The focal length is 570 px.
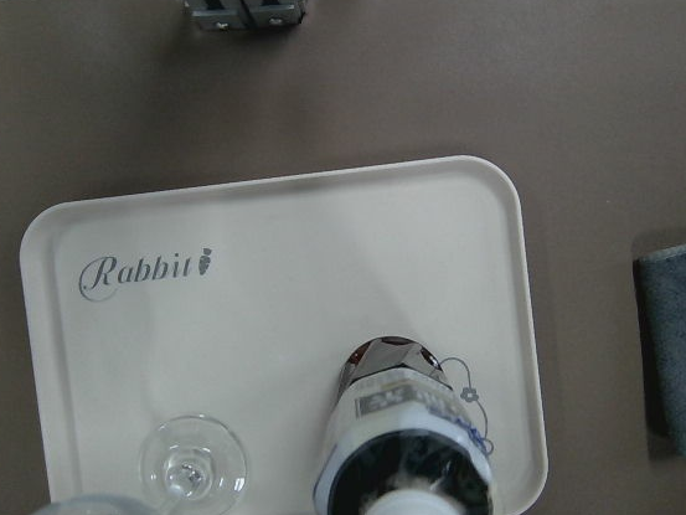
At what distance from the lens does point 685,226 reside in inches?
13.56

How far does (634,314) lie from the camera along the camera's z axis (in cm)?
34.6

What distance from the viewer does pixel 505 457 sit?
34.8cm

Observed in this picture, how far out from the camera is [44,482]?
0.361m

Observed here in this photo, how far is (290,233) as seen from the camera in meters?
0.355

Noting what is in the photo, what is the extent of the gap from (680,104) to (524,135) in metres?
0.094

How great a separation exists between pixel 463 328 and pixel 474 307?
0.048 feet

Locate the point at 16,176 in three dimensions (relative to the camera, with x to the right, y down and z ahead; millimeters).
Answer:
(-207, -51, 363)

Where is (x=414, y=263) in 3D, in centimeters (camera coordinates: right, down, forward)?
(4.4, 0.4, 35.1)

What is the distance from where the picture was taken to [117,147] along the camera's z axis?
1.182ft

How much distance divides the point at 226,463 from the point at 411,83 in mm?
261

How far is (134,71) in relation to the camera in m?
0.360

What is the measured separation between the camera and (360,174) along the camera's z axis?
1.155ft

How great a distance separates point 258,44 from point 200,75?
4.1 centimetres

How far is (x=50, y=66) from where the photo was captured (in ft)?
1.187

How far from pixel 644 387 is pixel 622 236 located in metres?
0.093

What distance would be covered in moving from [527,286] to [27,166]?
0.320 metres

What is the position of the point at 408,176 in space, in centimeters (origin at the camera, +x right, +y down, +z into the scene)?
(4.0, -4.9, 35.1)
